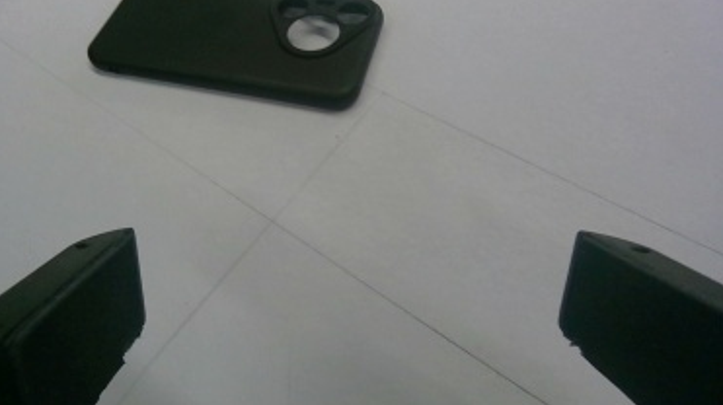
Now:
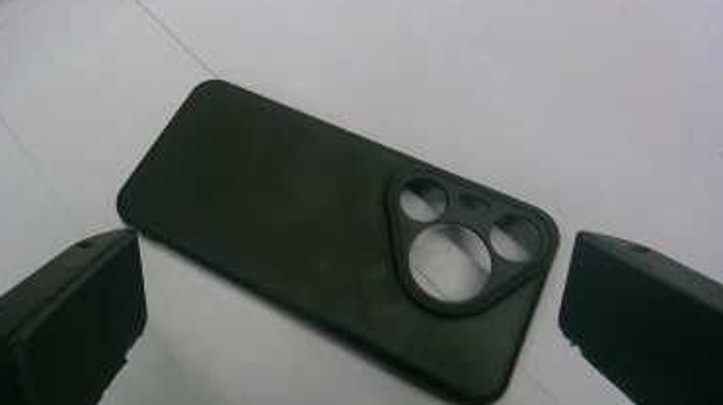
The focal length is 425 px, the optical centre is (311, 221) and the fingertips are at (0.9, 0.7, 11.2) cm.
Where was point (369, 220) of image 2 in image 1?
[259, 21]
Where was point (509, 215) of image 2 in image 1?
[348, 3]
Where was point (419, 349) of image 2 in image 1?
[294, 78]
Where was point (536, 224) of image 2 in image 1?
[364, 3]
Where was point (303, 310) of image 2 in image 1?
[219, 77]
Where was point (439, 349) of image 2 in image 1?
[308, 74]
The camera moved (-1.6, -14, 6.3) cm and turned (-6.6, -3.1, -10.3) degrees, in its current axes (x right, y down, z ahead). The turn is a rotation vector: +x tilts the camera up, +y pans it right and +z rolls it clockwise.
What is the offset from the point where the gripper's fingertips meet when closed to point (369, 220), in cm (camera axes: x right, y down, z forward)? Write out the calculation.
Same point in image 1: (259, 21)
Lens distortion: small
Corrected for the turn = (259, 21) rotated by (6.6, 3.1, 10.3) degrees = (323, -46)
Shift in y = -46 − 220 = -266 px
Pixels from centre = -46 − 221 = -267 px
Depth = (focal length × move down − pixels from centre × move ahead) / shift = (425 × (-14) − (-267) × 6.3) / (-266) = (-5950 − (-1682.1)) / (-266) = -4267.9 / (-266) = 16.0 cm
Right of the camera = (x − centre x) × depth / focal length = (369 − 311) × 16.0 / 425 = 2.2 cm
Down from the camera = (y − centre y) × depth / focal length = (220 − 221) × 16.0 / 425 = 0.0 cm
From the fingertips = (right, down, depth) − fingertips = (2.2, 0.0, 16.0) − (0.9, 0.7, 11.2) = (1.3, -0.7, 4.8) cm
If I closed now, would that point be between the fingertips? no
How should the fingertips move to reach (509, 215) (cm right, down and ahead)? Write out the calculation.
Same point in image 1: (348, 3)
Lens distortion: small
Corrected for the turn = (348, 3) rotated by (6.6, 3.1, 10.3) degrees = (421, -52)
Shift in y = -52 − 215 = -267 px
Pixels from centre = -52 − 221 = -273 px
Depth = (focal length × move down − pixels from centre × move ahead) / shift = (425 × (-14) − (-273) × 6.3) / (-267) = (-5950 − (-1719.9)) / (-267) = -4230.1 / (-267) = 15.8 cm
Right of the camera = (x − centre x) × depth / focal length = (509 − 311) × 15.8 / 425 = 7.4 cm
Down from the camera = (y − centre y) × depth / focal length = (215 − 221) × 15.8 / 425 = -0.2 cm
From the fingertips = (right, down, depth) − fingertips = (7.4, -0.2, 15.8) − (0.9, 0.7, 11.2) = (6.5, -0.9, 4.6) cm
If I closed now, would that point be between the fingertips? no
